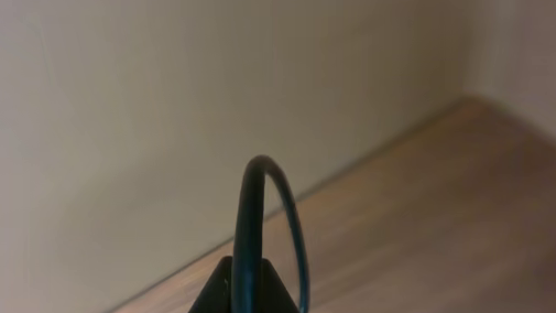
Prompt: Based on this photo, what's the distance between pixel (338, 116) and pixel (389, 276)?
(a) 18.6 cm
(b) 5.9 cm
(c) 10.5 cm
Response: (a) 18.6 cm

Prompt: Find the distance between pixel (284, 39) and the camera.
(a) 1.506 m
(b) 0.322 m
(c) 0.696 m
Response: (b) 0.322 m

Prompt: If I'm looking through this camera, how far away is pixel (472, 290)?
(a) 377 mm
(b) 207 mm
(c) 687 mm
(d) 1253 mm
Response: (a) 377 mm

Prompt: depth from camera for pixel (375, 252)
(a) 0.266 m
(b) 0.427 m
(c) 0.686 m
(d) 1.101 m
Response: (b) 0.427 m

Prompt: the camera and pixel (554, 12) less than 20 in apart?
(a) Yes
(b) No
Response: (a) Yes

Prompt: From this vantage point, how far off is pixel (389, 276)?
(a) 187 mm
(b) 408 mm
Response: (b) 408 mm

